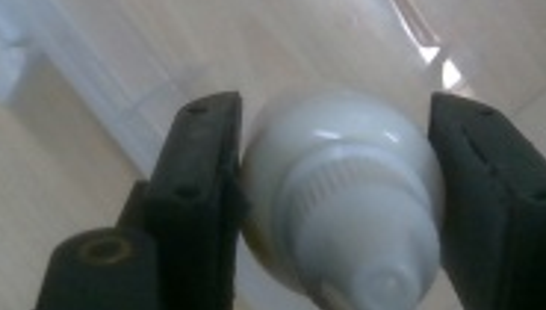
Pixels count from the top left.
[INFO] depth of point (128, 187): 26 cm
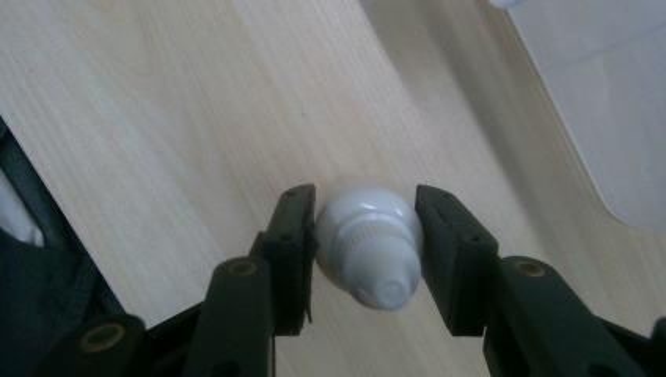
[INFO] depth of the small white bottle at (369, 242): 8 cm
